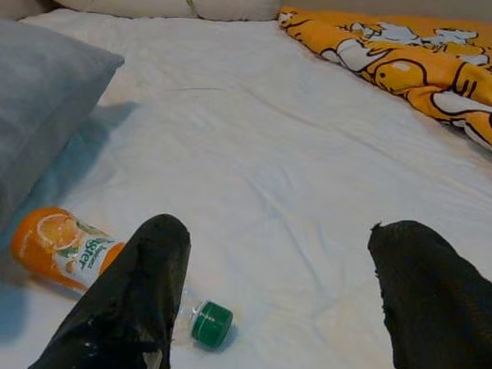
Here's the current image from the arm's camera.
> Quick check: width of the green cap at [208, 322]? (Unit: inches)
Just about 1.0 in.
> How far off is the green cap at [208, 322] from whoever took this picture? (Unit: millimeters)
Approximately 289 mm.
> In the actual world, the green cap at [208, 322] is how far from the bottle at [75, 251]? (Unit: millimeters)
~120 mm
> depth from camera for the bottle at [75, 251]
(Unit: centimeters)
Its depth is about 30.5 cm.
